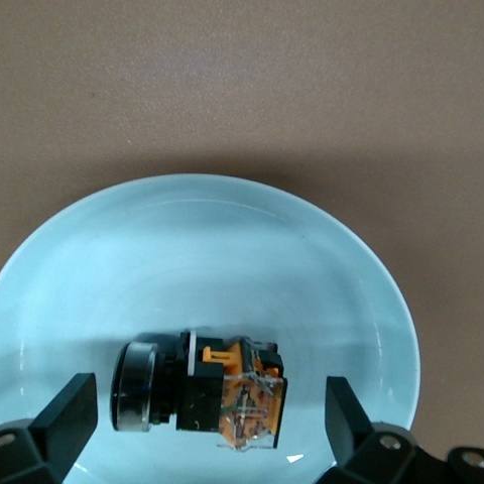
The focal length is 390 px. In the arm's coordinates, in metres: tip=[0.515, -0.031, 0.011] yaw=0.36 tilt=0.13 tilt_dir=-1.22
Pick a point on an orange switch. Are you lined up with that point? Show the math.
Orange switch: pixel (203, 387)
Going straight down, the gripper lands at: (214, 385)
Error right in the picture ≈ -0.004 m
Error up in the picture ≈ 0.008 m
Picture right, in the arm's axes = (cos(yaw), sin(yaw)) = (cos(0.36), sin(0.36)) = (0.936, 0.352)
Picture up, in the arm's axes = (-sin(yaw), cos(yaw)) = (-0.352, 0.936)
Move = error right * picture right + error up * picture up = -0.004 * (0.936, 0.352) + 0.008 * (-0.352, 0.936) = (-0.007, 0.006) m
Target = tip + move = (0.515, -0.031) + (-0.007, 0.006) = (0.508, -0.025) m
Length of the move = sqrt((-0.007)^2 + 0.006^2) = 0.009 m
Lined up (within 0.02 m)? 0.009 < 0.02, so yes
